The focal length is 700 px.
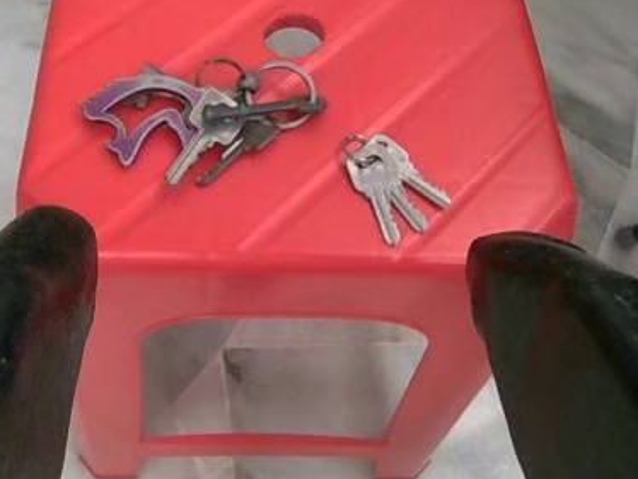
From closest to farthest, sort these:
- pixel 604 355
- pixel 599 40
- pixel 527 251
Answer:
pixel 604 355 → pixel 527 251 → pixel 599 40

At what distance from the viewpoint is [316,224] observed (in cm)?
30.2

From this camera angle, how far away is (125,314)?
1.071 ft

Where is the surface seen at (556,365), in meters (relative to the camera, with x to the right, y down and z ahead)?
(0.026, 0.014, 0.083)

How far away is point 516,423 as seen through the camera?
3.74 inches

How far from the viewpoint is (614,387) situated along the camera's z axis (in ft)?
0.23

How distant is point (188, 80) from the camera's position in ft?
1.08

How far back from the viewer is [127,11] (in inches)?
13.73

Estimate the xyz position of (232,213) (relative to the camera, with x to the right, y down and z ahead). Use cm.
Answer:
(-3.8, -1.1, 30.0)

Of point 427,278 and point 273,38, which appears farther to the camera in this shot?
point 273,38

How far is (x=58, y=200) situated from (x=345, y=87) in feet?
0.48

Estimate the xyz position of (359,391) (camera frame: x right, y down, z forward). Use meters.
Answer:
(0.039, 0.155, 0.725)

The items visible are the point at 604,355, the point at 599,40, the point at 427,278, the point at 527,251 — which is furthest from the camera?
the point at 599,40

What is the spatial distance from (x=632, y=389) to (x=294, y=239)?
0.763 feet

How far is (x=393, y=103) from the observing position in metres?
0.34

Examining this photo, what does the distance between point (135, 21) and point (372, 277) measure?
0.18 m

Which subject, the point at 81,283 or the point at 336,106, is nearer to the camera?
the point at 81,283

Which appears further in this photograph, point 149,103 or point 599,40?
point 599,40

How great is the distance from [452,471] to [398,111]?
468 mm

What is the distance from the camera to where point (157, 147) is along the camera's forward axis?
30.8cm

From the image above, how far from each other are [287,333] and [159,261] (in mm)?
465

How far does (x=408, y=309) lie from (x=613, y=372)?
0.845 feet

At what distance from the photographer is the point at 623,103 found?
92.4cm
